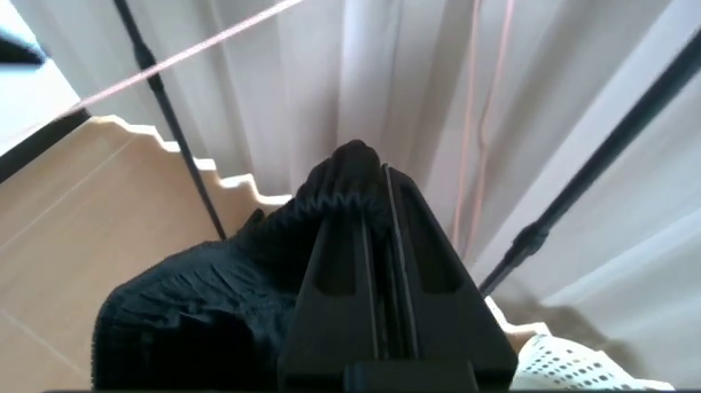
> i need the depth for point <568, 9>
Roughly 21.0 in.
> How far away does point <646, 275> sit from the point where this was shot?
Roughly 32.7 in.
> Point <282, 71> is how far from the camera?
Roughly 34.8 in.
> Distance from camera: which is greater, point <126, 177> or point <685, 353>?
Point <126, 177>.
> Estimate the real-world distance between point <282, 71> and point <74, 21>.
Roughly 34.6 in.
> Which of point <74, 21> and point <67, 75> is at the front, depth-wise?
Point <74, 21>.
